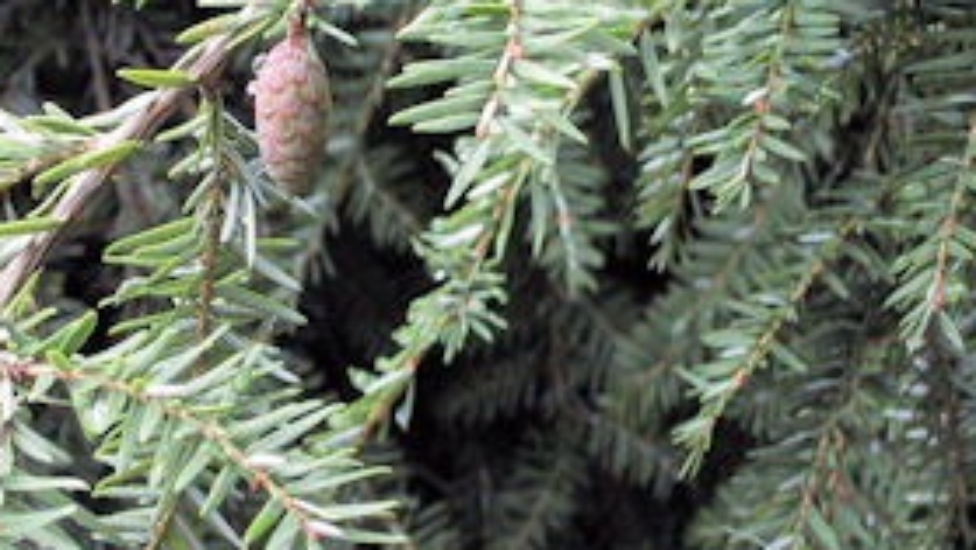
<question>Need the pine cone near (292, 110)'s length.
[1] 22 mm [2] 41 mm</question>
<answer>1</answer>
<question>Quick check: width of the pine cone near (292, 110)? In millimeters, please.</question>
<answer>9 mm</answer>
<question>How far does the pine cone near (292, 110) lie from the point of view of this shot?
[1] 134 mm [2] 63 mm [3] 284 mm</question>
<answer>3</answer>
